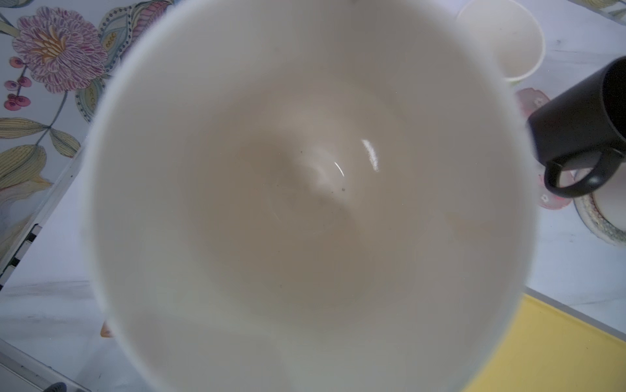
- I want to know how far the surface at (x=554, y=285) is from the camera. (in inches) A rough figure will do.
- approx. 10 inches
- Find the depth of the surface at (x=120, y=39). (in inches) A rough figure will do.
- approx. 12 inches
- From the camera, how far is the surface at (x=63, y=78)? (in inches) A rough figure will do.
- approx. 11 inches
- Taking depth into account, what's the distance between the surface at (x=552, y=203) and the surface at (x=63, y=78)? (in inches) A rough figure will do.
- approx. 25 inches
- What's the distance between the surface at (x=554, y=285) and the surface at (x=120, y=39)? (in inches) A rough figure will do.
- approx. 25 inches
